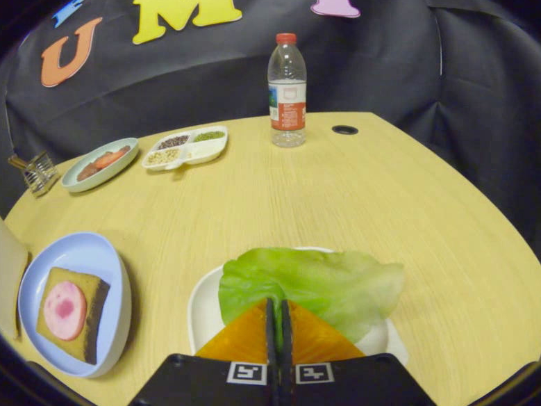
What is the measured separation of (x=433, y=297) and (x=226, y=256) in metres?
0.203

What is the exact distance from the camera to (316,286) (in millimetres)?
150

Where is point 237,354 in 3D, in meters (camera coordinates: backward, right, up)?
(-0.076, -0.016, -0.076)

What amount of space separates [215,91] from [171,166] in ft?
1.296

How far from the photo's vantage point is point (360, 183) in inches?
11.42

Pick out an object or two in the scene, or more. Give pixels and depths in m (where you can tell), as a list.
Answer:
- pale green plate (99,164): 0.379 m
- broad green lettuce leaf (321,282)
- water bottle (287,91)
- light blue plate (103,258): 0.183 m
- small wire rack (37,171)
- round pink slice (64,310)

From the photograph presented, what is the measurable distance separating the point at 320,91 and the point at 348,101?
0.348 ft

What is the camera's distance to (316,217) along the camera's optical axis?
245 millimetres

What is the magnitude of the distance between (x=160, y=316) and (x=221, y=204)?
6.63 inches

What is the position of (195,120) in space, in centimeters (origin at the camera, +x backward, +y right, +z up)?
(-63.4, -24.0, 29.7)

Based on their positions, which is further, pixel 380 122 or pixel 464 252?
pixel 380 122

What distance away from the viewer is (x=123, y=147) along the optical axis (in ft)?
1.451

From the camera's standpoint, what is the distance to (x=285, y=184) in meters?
0.301

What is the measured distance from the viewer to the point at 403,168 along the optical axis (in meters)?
0.313

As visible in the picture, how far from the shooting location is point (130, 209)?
279 millimetres

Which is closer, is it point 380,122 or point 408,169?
point 408,169

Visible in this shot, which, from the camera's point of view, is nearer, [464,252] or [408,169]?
[464,252]

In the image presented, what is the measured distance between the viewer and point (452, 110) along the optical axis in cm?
51.9
